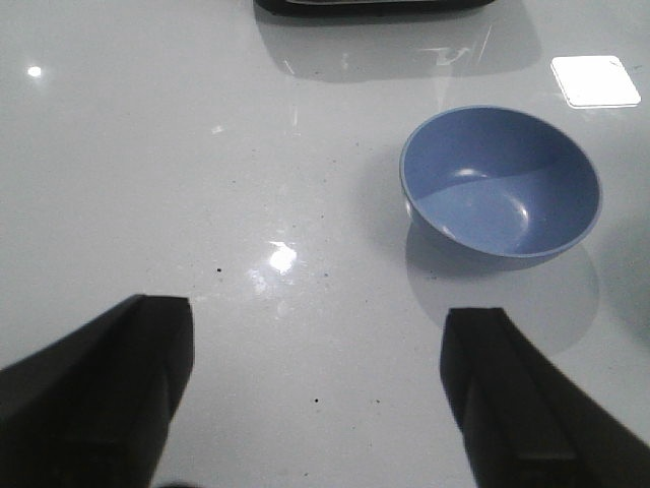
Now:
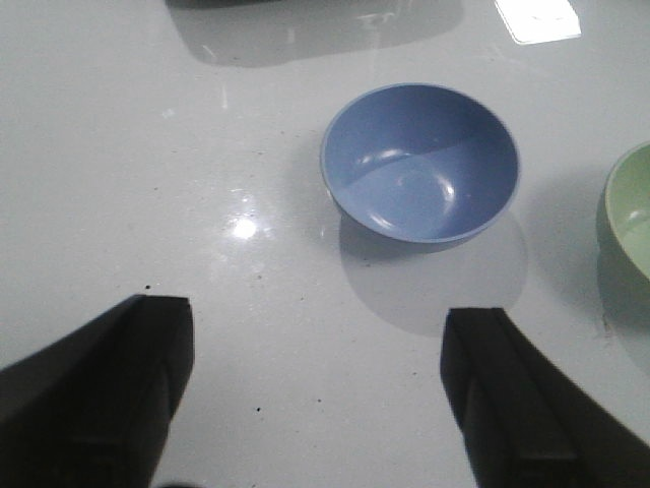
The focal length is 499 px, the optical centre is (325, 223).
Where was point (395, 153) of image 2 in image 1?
[472, 172]
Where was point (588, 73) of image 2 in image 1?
out of view
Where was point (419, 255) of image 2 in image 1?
[487, 275]
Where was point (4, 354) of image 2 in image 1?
[74, 318]
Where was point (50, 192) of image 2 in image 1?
[133, 175]
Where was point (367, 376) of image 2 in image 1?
[427, 387]
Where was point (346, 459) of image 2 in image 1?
[401, 466]
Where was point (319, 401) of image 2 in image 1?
[376, 404]
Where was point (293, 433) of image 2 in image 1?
[348, 433]
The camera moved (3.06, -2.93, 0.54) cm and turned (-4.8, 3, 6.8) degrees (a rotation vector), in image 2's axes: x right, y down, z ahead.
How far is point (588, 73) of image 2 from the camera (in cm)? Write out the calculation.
Match in image 1: out of view, so can't triangulate
Depth by eye: about 44.4 cm
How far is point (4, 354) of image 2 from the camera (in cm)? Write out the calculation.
Match in image 1: (74, 318)
Lens distortion: small
Without the rotation = (74, 318) rotated by (4.8, -3, -6.8) degrees = (55, 308)
Shift in x = 55 - 4 = 51 px
Pixels from centre = 55 - 325 = -270 px
Depth = (focal length * move right - pixels from centre * move ahead) / shift = (499 * 3.06 - (-270) * 0.54) / 51 = (1526.94 - (-145.8)) / 51 = 1672.74 / 51 = 32.8 cm
